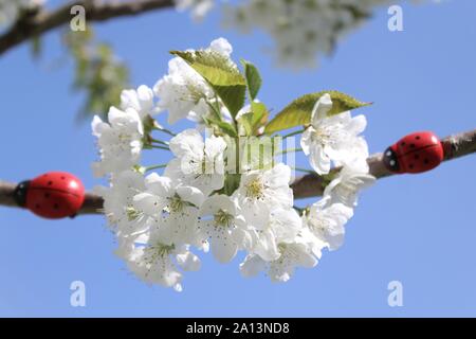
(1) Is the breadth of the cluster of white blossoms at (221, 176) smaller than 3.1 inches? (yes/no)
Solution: no
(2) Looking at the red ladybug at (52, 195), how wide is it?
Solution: about 0.9 inches
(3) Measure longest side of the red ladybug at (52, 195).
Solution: about 1.3 inches
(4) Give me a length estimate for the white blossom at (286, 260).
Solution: about 1.3 inches
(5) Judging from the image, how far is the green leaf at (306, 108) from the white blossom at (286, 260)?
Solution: about 2.4 inches
